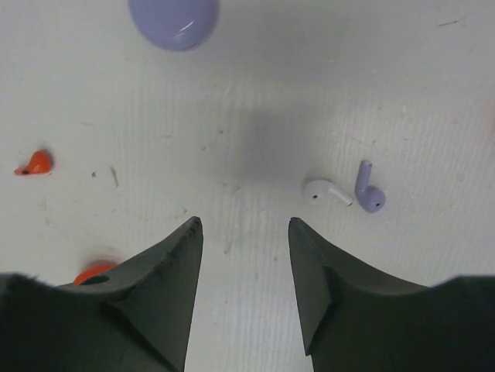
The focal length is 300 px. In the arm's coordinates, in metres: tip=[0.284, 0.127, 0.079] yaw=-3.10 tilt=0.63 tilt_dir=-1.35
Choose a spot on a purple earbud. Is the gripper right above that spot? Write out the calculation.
Purple earbud: at (370, 197)
Spot straight below the gripper: (257, 191)
Error right in the picture ~ 0.073 m
Error up in the picture ~ 0.001 m
Picture right, in the arm's axes = (cos(yaw), sin(yaw)) = (cos(-3.10), sin(-3.10)) = (-0.999, -0.042)
Picture up, in the arm's axes = (-sin(yaw), cos(yaw)) = (0.042, -0.999)
Move = error right * picture right + error up * picture up = 0.073 * (-0.999, -0.042) + 0.001 * (0.042, -0.999) = (-0.073, -0.004) m
New position = tip + move = (0.284, 0.127) + (-0.073, -0.004) = (0.211, 0.123) m
Distance to move = sqrt((-0.073)**2 + (-0.004)**2) = 0.073 m
Lined up (within 0.02 m)? 0.073 >= 0.02, so no
